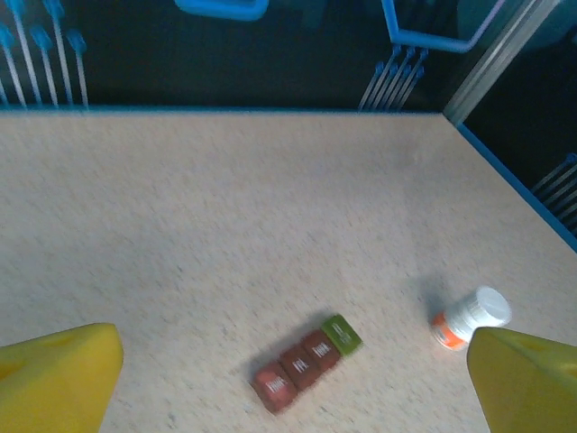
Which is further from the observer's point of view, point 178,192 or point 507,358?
point 178,192

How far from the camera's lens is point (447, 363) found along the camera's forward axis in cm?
40.0

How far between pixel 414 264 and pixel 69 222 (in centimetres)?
42.7

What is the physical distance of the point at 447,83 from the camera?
0.778m

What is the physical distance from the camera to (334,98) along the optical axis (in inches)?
27.13

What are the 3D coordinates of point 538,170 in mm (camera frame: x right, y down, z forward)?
(513, -94, 712)

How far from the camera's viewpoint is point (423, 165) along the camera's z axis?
656 millimetres

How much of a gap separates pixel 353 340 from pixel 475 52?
2.256ft

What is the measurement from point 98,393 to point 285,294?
0.315 m

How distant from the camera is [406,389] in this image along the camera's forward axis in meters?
0.365

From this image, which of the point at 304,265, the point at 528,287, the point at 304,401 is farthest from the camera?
the point at 528,287

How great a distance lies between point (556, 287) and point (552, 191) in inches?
9.58

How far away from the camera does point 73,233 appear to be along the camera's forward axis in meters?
0.365

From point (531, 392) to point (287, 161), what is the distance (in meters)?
0.491

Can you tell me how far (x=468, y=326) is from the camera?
1.236 ft

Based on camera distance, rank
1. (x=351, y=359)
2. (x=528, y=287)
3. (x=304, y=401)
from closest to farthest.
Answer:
1. (x=304, y=401)
2. (x=351, y=359)
3. (x=528, y=287)

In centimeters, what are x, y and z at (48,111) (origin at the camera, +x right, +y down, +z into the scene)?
(-32.2, -14.0, 46.5)

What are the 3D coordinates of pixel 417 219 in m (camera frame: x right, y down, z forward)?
(0.203, 0.006, 0.549)

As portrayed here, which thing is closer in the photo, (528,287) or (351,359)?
(351,359)

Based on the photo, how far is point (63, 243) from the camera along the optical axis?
1.162 ft

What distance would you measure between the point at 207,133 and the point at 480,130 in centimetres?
64.0

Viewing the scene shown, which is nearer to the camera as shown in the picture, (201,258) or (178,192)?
(201,258)

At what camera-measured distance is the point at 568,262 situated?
0.599m
